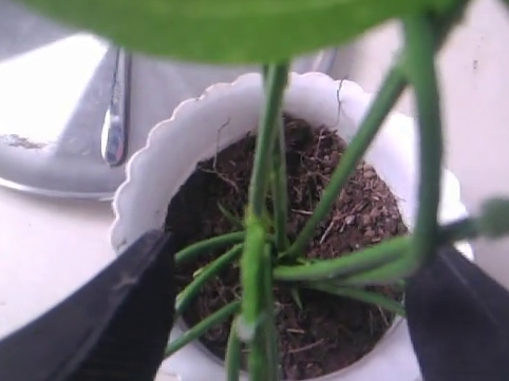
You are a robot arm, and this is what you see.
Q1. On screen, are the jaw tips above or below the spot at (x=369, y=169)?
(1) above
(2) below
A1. (2)

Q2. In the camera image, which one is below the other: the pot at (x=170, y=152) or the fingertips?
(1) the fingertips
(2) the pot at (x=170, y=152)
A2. (1)

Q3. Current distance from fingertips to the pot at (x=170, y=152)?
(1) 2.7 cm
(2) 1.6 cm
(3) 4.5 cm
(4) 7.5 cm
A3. (4)

